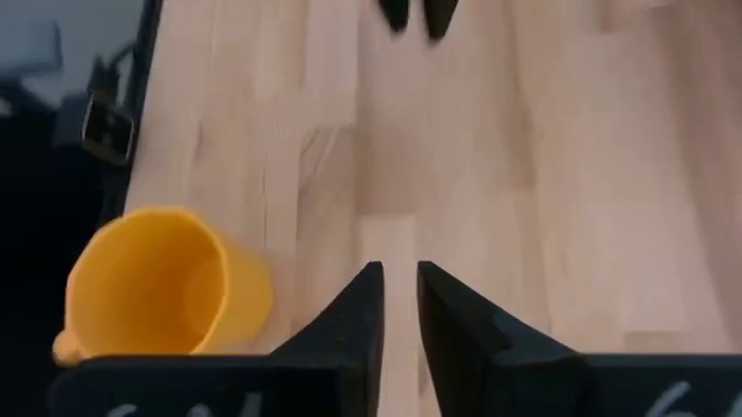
The forward distance from the fingertips along the gripper's pointing direction to the orange mug at pixel 162,284 is 12.3 cm.
The lateral move that lines the hand up with the orange mug at pixel 162,284 is 15.1 cm to the left.
